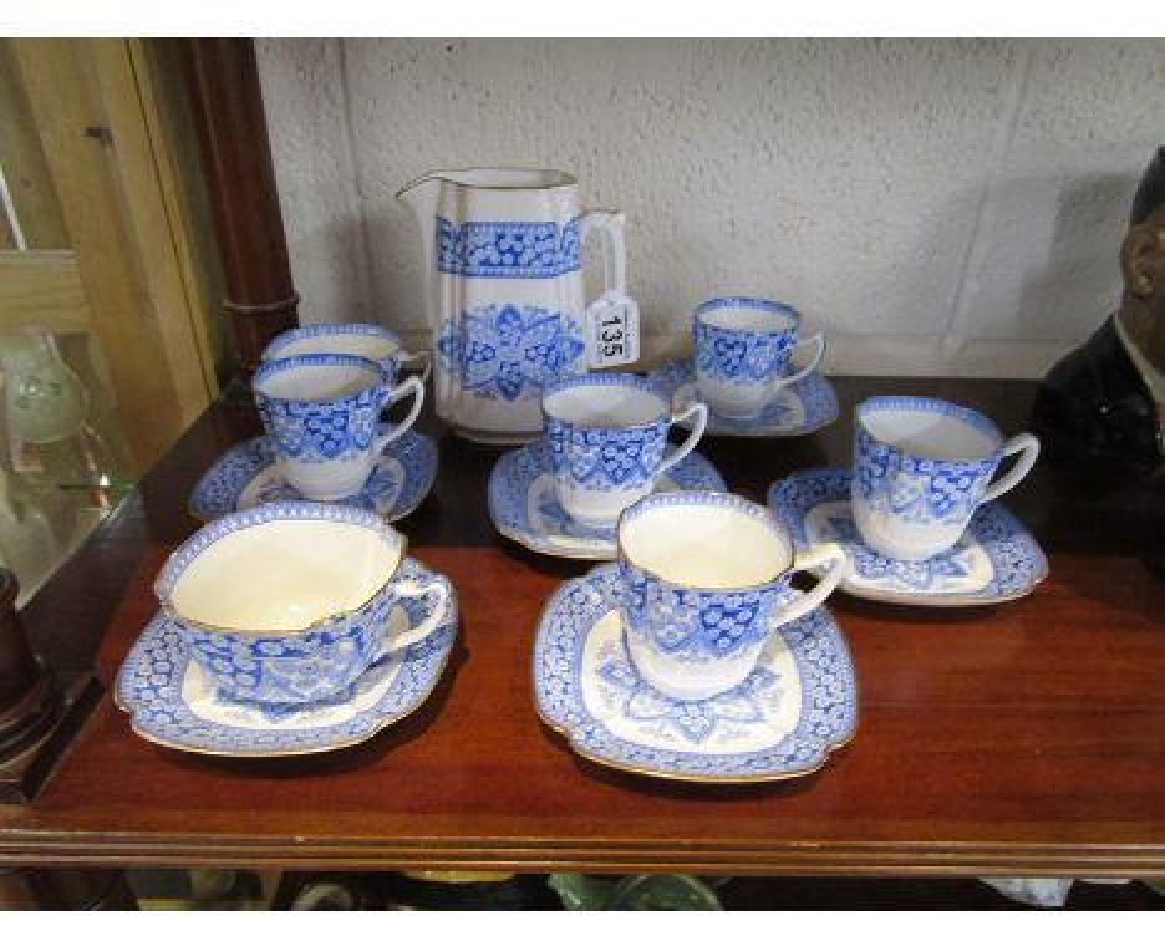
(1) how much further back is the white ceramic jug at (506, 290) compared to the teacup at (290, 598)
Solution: 94 mm
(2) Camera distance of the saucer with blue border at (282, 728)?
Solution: 543 mm
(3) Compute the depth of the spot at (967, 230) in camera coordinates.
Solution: 809 mm
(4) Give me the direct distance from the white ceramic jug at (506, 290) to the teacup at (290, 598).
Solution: 205 mm
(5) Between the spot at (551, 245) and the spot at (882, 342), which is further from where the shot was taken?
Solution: The spot at (882, 342)
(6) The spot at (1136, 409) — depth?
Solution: 708 mm
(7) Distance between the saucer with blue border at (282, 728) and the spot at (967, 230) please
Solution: 515 mm
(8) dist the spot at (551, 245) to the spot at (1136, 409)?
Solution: 326 mm
